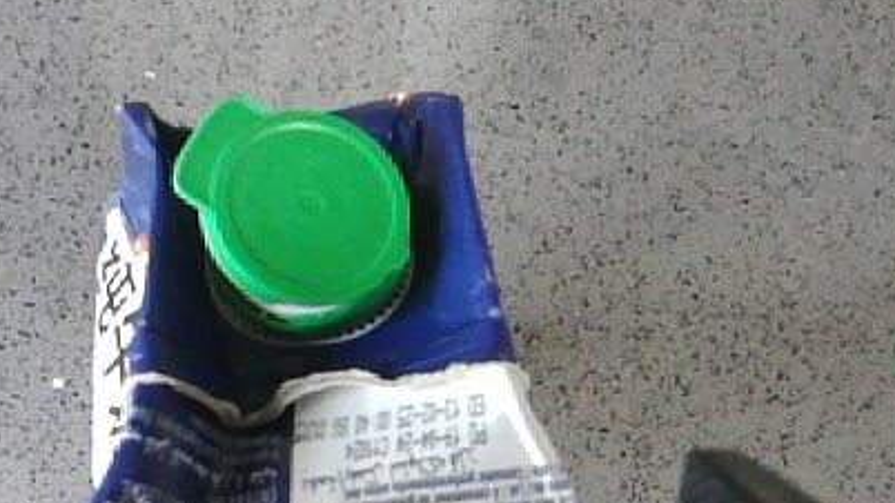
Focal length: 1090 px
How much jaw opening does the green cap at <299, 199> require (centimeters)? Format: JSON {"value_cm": 3.8}
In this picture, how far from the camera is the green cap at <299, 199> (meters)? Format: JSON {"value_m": 0.157}
